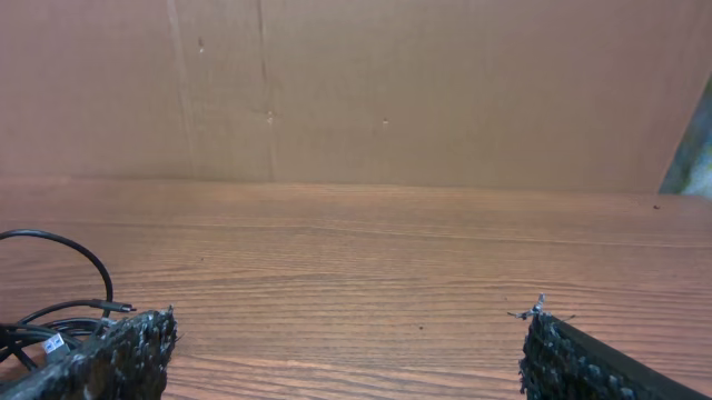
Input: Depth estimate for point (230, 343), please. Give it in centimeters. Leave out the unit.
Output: 31.7
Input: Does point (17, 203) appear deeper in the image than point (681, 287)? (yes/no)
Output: Yes.
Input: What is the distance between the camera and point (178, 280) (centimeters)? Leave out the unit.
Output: 39.6
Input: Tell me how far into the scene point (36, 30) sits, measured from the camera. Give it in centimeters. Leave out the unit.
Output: 56.4
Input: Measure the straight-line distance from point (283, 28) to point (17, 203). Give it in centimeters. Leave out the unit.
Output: 49.9
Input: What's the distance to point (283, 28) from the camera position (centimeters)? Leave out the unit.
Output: 53.6
